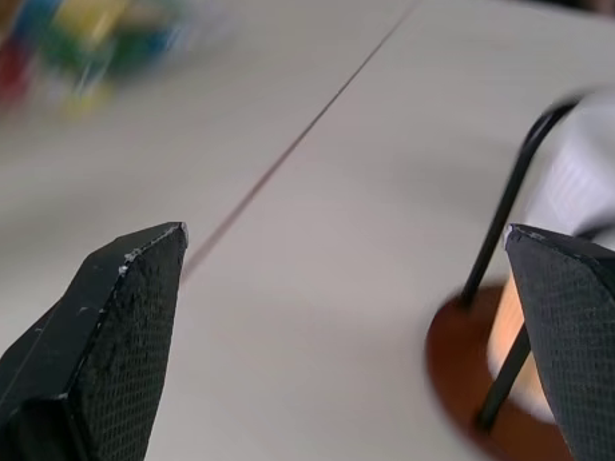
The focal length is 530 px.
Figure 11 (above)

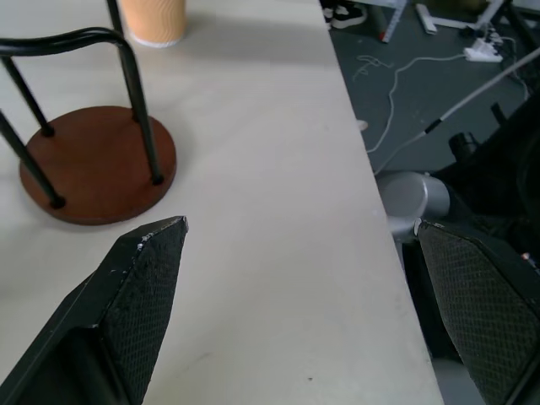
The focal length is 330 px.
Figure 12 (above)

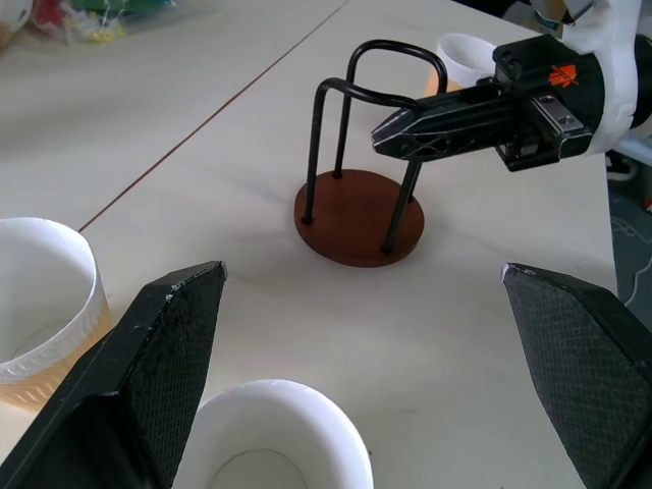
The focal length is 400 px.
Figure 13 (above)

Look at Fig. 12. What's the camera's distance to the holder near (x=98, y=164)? 233 millimetres
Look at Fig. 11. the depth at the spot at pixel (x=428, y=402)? 227 millimetres
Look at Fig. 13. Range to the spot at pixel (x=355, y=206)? 321 millimetres
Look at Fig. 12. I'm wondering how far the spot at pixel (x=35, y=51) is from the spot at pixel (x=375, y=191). 241 millimetres
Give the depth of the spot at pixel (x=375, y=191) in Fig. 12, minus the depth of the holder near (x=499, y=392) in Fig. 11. 83 millimetres
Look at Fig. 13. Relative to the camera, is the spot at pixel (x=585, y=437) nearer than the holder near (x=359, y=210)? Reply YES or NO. YES
